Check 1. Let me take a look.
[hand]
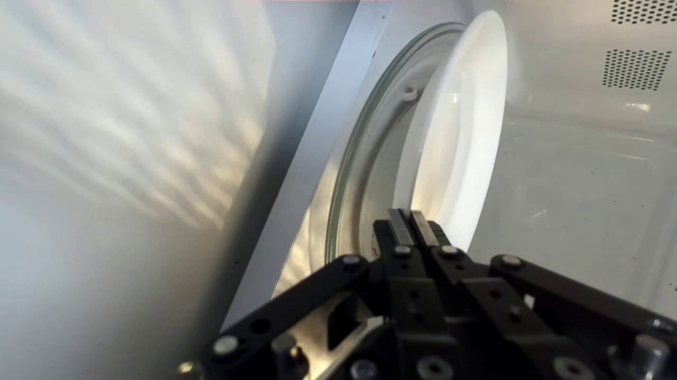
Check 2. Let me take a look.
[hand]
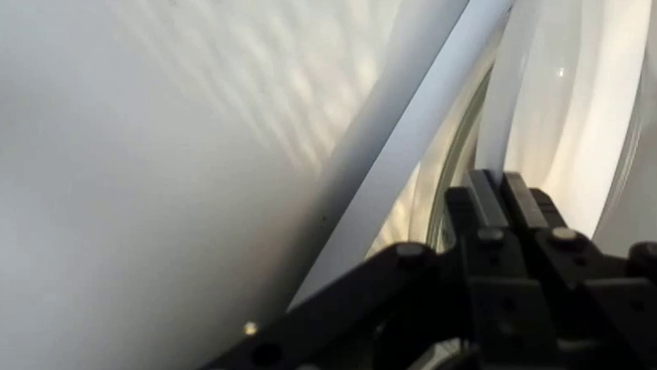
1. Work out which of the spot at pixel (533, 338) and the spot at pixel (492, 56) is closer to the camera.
the spot at pixel (533, 338)
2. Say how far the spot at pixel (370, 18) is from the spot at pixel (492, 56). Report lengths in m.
roughly 0.071 metres
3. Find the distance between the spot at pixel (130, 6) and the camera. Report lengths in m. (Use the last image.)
roughly 0.219 metres
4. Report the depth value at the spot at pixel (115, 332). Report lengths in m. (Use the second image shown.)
roughly 0.270 metres
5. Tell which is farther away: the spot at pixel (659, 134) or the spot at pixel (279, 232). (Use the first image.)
the spot at pixel (659, 134)
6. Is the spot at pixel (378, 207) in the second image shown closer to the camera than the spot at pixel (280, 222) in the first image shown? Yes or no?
no
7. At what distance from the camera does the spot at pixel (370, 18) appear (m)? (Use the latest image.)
roughly 0.296 metres
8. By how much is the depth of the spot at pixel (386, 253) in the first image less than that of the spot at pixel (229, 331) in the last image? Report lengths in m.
0.188 metres
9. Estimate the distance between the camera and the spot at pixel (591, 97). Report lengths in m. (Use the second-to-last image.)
roughly 0.343 metres
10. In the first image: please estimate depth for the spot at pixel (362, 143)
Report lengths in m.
roughly 0.227 metres
